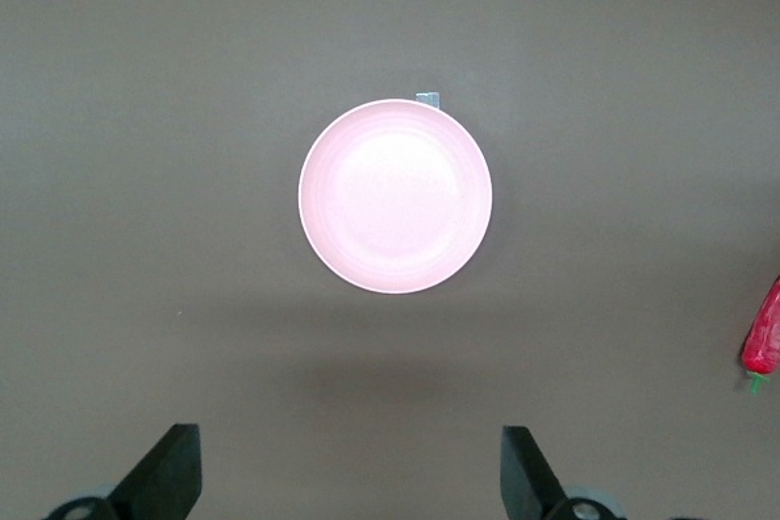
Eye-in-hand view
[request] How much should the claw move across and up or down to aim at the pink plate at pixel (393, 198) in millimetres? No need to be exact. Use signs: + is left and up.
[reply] -20, +77
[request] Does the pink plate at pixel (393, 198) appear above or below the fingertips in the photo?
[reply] above
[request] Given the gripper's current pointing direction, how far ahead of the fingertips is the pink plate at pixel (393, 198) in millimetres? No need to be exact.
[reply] 382
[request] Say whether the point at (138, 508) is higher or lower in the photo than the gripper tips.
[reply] lower
